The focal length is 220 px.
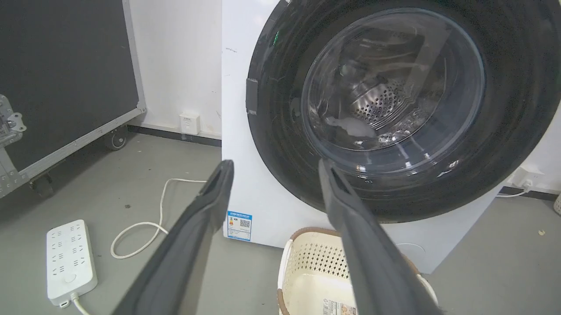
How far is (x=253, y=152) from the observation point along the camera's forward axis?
1.557ft

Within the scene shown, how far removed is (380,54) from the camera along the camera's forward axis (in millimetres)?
373

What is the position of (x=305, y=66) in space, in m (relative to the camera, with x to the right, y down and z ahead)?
(0.046, -0.150, 0.370)

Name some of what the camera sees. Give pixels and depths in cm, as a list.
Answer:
- drum [381,100]: 42.1 cm

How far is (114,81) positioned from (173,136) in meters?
0.380

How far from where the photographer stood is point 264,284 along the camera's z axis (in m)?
0.561

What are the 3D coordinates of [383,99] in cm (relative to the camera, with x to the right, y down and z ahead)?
(20.6, -10.6, 41.9)

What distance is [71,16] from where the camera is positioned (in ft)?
2.075

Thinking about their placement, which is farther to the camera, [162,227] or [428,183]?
[162,227]

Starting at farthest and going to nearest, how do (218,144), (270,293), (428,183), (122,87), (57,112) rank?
1. (218,144)
2. (122,87)
3. (57,112)
4. (270,293)
5. (428,183)

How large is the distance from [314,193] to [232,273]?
33.9 cm

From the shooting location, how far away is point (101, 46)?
2.527 feet

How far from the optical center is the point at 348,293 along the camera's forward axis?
0.552 meters

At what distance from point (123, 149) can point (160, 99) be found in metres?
0.307

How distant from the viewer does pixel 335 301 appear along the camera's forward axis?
1.764 feet

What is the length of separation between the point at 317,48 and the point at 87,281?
2.390ft

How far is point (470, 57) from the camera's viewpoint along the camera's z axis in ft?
1.092

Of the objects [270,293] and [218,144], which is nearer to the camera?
[270,293]
